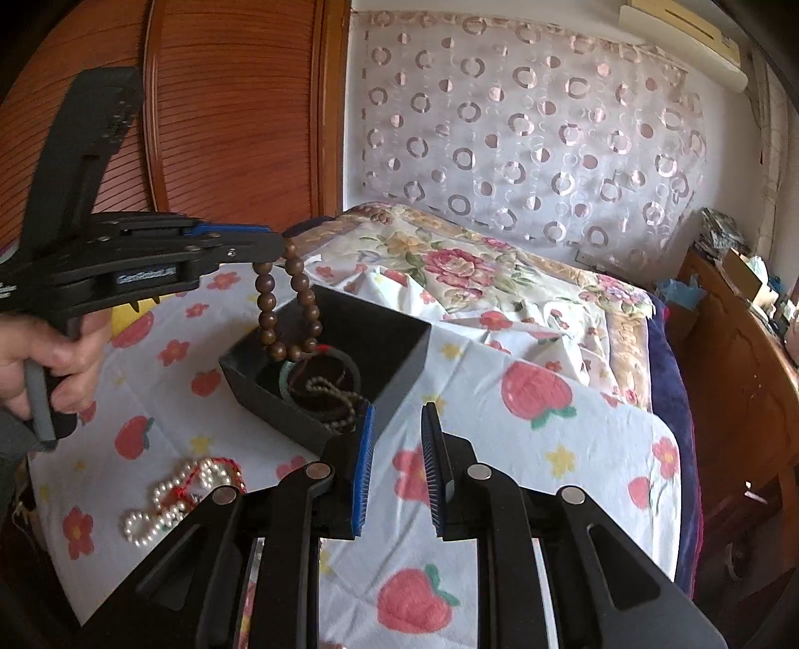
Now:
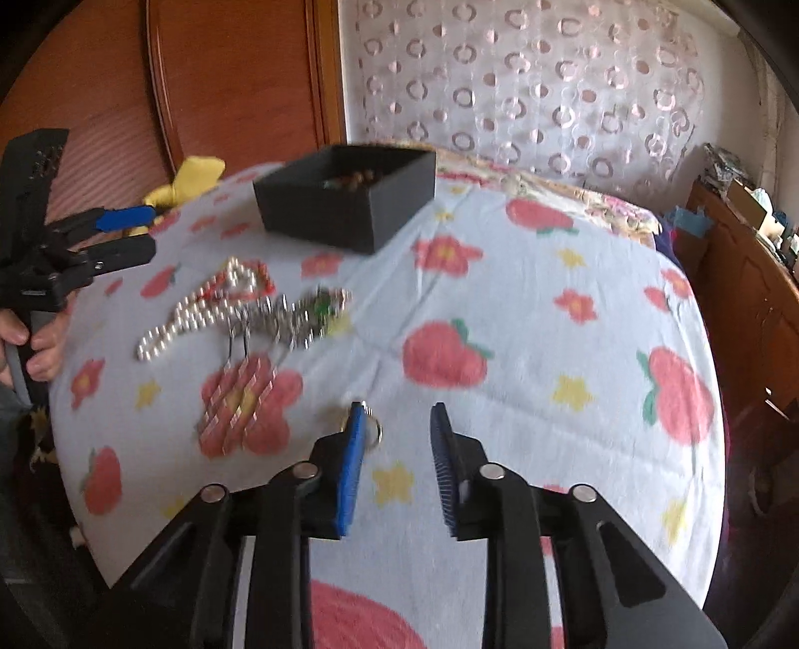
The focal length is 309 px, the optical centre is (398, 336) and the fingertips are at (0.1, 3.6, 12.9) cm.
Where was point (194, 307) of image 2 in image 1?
[173, 507]
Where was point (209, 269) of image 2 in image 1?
[182, 445]
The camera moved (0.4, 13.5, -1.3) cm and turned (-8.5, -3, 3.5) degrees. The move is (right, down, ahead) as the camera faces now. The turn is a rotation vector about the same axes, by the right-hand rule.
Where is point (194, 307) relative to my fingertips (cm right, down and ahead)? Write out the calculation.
In image 1: (173, 507)
Lens distortion: too large to triangulate
Depth by eye ≈ 19.4 cm
Right of the camera ≈ -15.3 cm
Down from the camera ≈ -2.2 cm
From the fingertips = (right, down, depth) - fingertips = (-15.3, -2.2, 19.4) - (0.1, 3.6, 12.9) = (-15.4, -5.8, 6.5) cm
If I closed now, would that point be between the fingertips? no
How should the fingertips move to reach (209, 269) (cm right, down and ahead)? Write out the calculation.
In image 1: (182, 445)
Lens distortion: too large to triangulate
Depth by eye ≈ 24.3 cm
Right of the camera ≈ -17.5 cm
Down from the camera ≈ -6.2 cm
From the fingertips = (right, down, depth) - fingertips = (-17.5, -6.2, 24.3) - (0.1, 3.6, 12.9) = (-17.6, -9.8, 11.4) cm
If I closed now, would that point be between the fingertips? no
